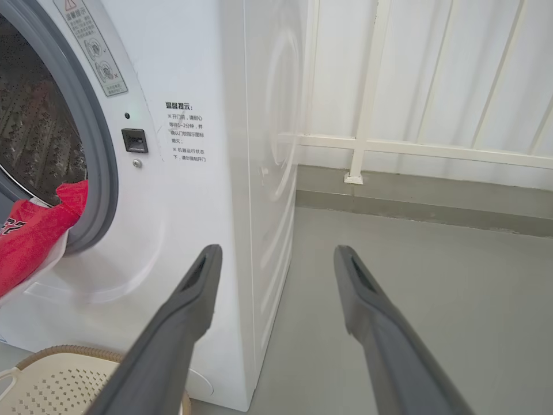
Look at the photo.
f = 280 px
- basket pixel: (56, 380)
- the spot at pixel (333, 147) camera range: 42.2in
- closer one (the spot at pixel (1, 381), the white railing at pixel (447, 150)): the spot at pixel (1, 381)
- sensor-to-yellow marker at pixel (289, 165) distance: yellow marker not found
